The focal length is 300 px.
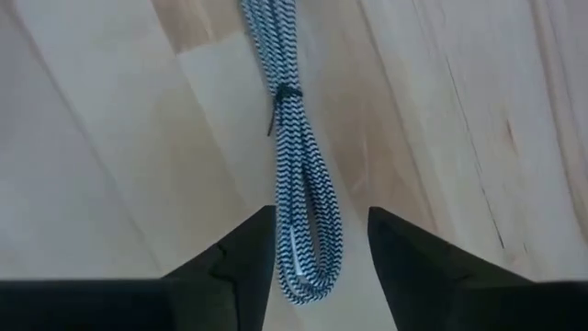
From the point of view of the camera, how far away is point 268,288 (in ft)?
0.301

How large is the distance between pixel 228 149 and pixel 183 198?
1.09 inches

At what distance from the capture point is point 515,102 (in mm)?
142

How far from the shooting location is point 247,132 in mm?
125

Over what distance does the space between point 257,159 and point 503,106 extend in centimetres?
11.9

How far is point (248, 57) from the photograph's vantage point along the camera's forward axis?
0.121 m

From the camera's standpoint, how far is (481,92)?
0.456ft

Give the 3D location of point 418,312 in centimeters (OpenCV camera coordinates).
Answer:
(3.0, 3.5, 7.1)

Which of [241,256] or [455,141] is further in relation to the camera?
[455,141]

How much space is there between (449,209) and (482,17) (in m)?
0.090

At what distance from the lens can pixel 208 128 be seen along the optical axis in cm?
12.2

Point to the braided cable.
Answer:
[299,175]

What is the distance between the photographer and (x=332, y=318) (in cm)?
14.3

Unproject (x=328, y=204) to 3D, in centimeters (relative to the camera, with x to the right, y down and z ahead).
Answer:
(1.5, 1.6, 12.7)

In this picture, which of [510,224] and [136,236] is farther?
[510,224]

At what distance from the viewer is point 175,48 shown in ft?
0.381

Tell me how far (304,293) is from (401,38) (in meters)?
0.119

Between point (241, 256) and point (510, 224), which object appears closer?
point (241, 256)
